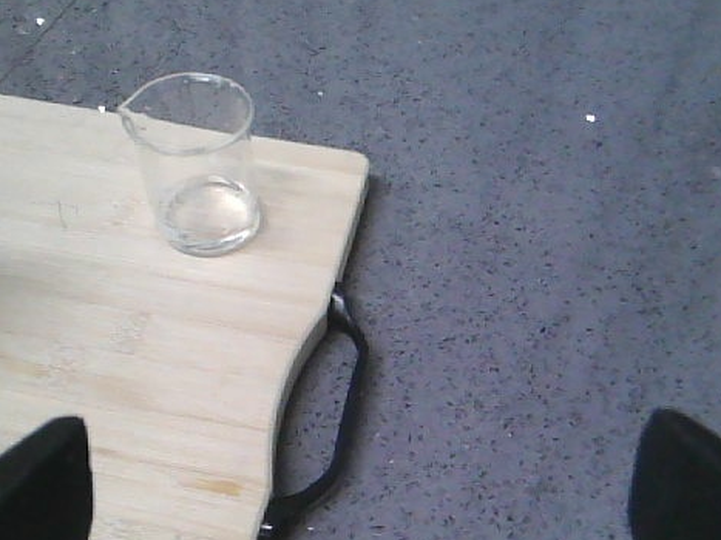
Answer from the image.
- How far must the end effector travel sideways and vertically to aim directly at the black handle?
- To aim the arm at the black handle, jog it 29 millimeters to the left and 93 millimeters down.
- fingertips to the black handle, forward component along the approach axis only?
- The along-axis distance from the fingertips to the black handle works out to 107 millimeters.
